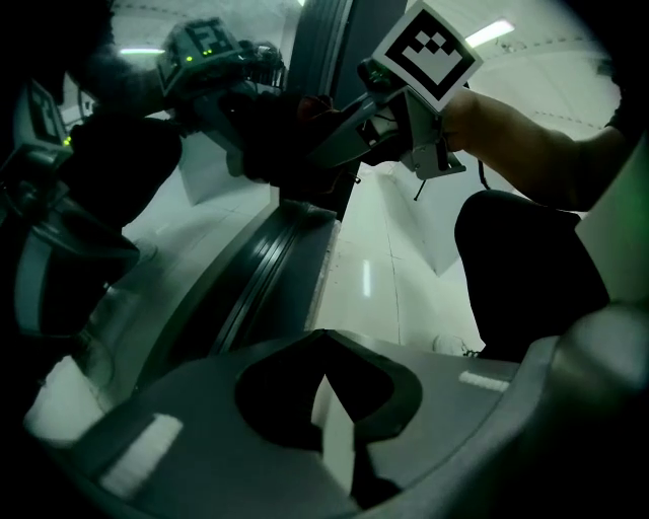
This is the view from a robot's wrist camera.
sensor-to-pale floor at (x=379, y=264) distance: 51.0cm
depth of pixel (x=337, y=166): 16.0cm
pixel (x=338, y=221) depth (from camera): 40.5cm
depth to pixel (x=279, y=218): 33.6cm
pixel (x=382, y=339) z-depth: 33.8cm
proximity winner pixel (x=350, y=208) vs pixel (x=283, y=241): Pixel (x=283, y=241)
estimated depth of pixel (x=340, y=243): 54.3cm
